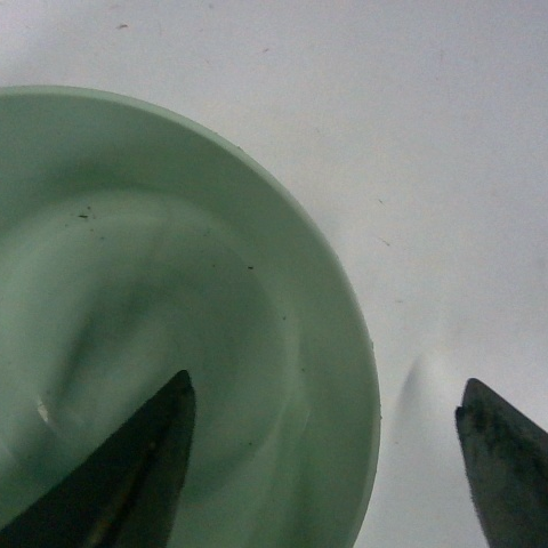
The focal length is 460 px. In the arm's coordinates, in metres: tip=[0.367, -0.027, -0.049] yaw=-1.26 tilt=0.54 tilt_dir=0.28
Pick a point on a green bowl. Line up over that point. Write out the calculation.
Green bowl: pixel (127, 284)
Spot straight below the gripper: (318, 374)
Offset right in the image ~ -0.053 m
Offset up in the image ~ 0.022 m
Image right, in the arm's axes = (cos(yaw), sin(yaw)) = (cos(-1.26), sin(-1.26)) = (0.306, -0.952)
Image up, in the arm's axes = (-sin(yaw), cos(yaw)) = (0.952, 0.306)
Move = offset right * image right + offset up * image up = -0.053 * (0.306, -0.952) + 0.022 * (0.952, 0.306) = (0.005, 0.057) m
Target = tip + move = (0.367, -0.027) + (0.005, 0.057) = (0.372, 0.030) m
Distance to move = sqrt(0.005**2 + 0.057**2) = 0.057 m
Lined up before the move (within 0.02 m)? 0.057 >= 0.02, so no
